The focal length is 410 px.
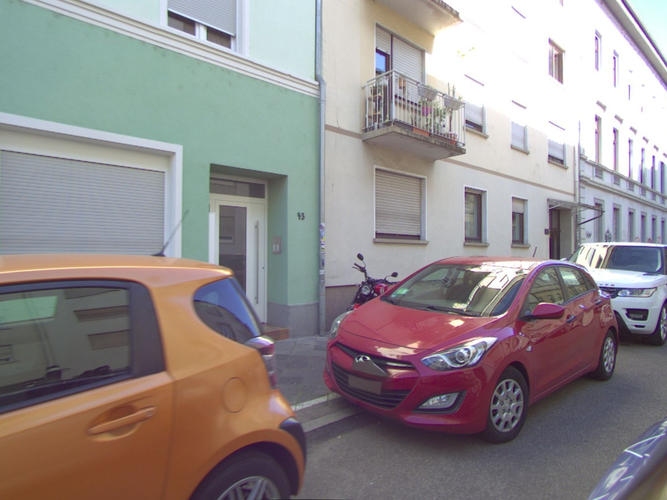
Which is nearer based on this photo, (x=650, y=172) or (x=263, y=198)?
(x=263, y=198)

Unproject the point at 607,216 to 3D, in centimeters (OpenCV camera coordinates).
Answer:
(1218, -145, 1932)

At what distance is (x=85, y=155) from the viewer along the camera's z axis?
16.3 ft

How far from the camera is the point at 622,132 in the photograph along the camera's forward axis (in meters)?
21.3

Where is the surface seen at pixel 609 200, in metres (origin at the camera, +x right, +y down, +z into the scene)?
(12.44, -2.15, 19.57)

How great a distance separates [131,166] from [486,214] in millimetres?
9577

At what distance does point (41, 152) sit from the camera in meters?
4.63

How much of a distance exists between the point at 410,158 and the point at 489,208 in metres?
3.77

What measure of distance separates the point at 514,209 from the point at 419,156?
6.10 m

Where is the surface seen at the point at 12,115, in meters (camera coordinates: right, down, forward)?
(-3.51, -1.41, 4.29)

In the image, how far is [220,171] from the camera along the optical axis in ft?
21.8

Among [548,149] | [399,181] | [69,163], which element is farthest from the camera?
[548,149]

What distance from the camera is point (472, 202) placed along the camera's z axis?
1214 centimetres

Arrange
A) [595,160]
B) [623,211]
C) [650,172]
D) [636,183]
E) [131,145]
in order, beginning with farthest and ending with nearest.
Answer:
[650,172]
[636,183]
[623,211]
[595,160]
[131,145]

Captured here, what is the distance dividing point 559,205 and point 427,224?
30.0ft

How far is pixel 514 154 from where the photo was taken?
1292cm

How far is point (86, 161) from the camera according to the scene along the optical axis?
4.94 m

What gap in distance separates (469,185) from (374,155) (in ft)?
12.7

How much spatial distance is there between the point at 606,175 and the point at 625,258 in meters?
11.0

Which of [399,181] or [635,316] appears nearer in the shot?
[635,316]

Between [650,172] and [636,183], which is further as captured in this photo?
[650,172]

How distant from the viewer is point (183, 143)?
5.64 meters

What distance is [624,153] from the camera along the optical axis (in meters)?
21.3
